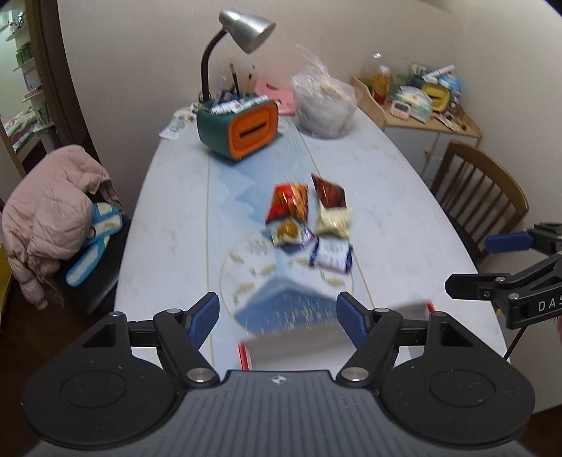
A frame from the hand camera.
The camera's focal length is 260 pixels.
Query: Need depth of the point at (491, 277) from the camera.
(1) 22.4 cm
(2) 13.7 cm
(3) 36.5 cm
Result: 2
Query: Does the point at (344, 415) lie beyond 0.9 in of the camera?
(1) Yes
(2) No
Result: 1
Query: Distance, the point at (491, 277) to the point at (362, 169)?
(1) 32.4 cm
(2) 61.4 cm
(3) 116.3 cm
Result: 2
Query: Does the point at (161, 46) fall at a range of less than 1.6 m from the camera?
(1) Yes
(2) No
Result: 1
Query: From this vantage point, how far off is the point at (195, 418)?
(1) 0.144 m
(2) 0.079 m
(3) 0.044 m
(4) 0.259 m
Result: 3
